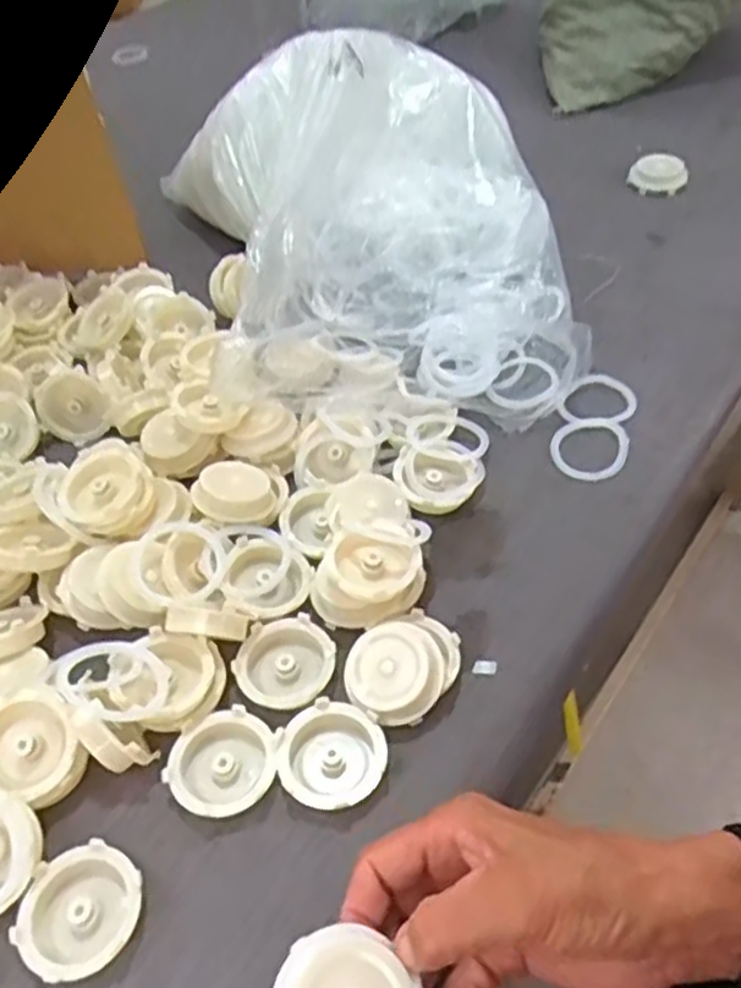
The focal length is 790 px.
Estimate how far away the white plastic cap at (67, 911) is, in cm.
38.6
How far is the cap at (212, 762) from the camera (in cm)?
43.3
